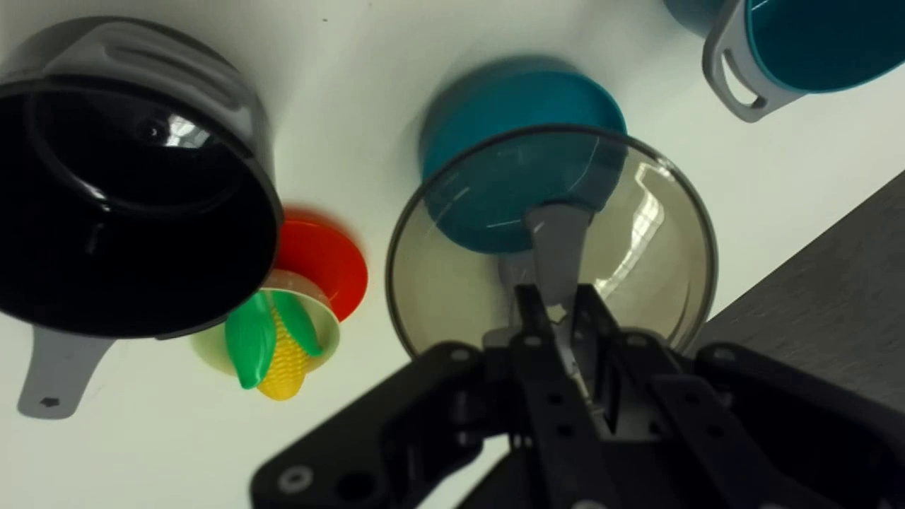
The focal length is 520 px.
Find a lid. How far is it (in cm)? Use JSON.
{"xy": [602, 225], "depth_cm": 17.8}
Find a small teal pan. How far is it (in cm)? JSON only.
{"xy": [526, 92], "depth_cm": 26.8}
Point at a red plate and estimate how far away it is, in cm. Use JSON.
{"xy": [319, 253], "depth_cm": 30.2}
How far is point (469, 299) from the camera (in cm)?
19.0
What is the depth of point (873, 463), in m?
0.093
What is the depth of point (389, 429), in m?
0.096
